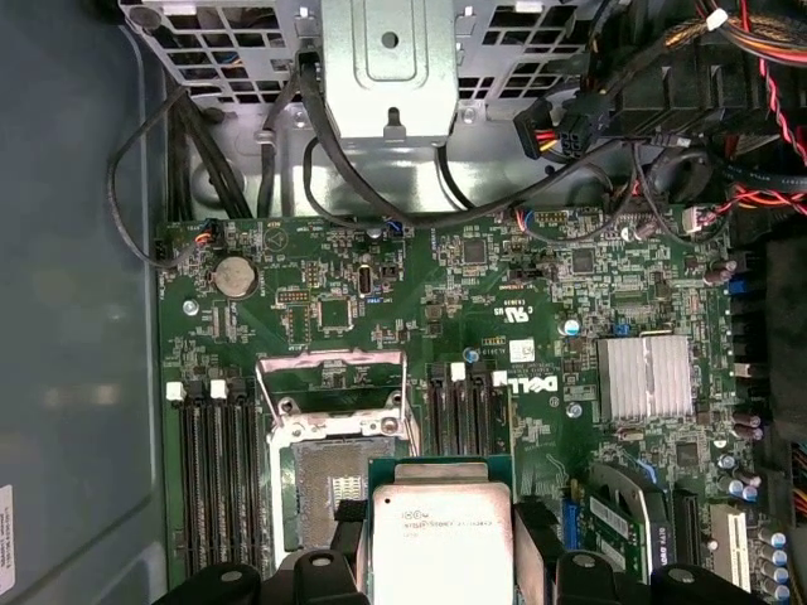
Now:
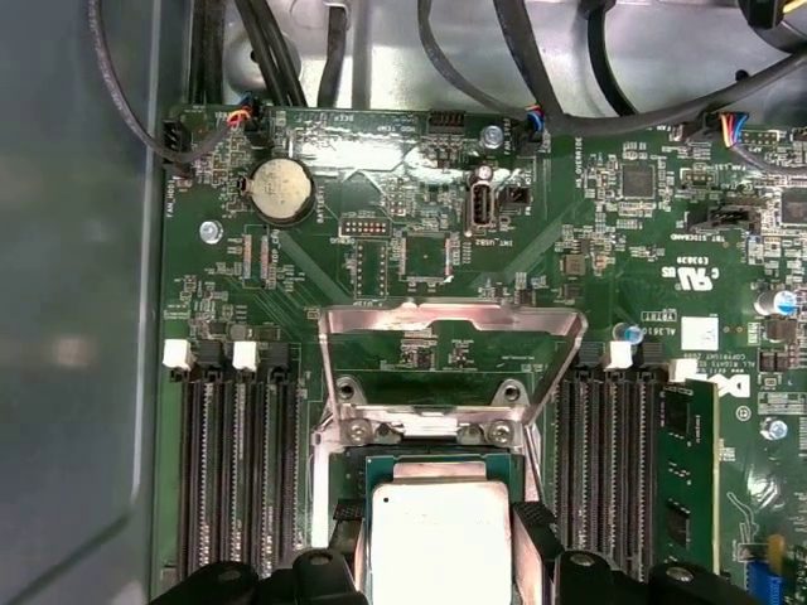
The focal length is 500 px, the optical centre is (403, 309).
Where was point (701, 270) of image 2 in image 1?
[520, 308]
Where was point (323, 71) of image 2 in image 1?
[260, 187]
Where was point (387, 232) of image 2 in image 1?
[308, 299]
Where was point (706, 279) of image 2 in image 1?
[524, 314]
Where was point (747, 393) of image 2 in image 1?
[555, 388]
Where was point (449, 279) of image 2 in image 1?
[351, 327]
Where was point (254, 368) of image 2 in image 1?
[224, 397]
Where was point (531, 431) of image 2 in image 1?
[410, 424]
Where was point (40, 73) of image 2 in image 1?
[86, 241]
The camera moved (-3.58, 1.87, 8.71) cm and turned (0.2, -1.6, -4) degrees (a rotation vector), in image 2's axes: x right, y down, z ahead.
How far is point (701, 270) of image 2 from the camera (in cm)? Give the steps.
Match in image 1: (520, 308)
Lens distortion: small
With the camera's turn undone = (520, 308) rotated by (-0.2, 1.6, 4) degrees = (535, 318)
Parallax in x = 535 - 701 = -166 px
Pixels from centre = 535 - 403 = 132 px
Depth = (focal length · move right - pixels from centre · move ahead) / parallax = (500 · (-3.58) - 132 · 8.71) / (-166) = (-1790 - 1149.72) / (-166) = -2939.72 / (-166) = 17.7 cm
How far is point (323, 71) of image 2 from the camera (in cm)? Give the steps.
Match in image 1: (260, 187)
Lens distortion: small
With the camera's turn undone = (260, 187) rotated by (-0.2, 1.6, 4) degrees = (284, 181)
Parallax in y = 181 - 71 = 110 px
Pixels from centre = 181 - 309 = -128 px
Depth = (focal length · move down - pixels from centre · move ahead) / parallax = (500 · 1.87 - (-128) · 8.71) / 110 = (935 - (-1114.88)) / 110 = 2049.88 / 110 = 18.6 cm
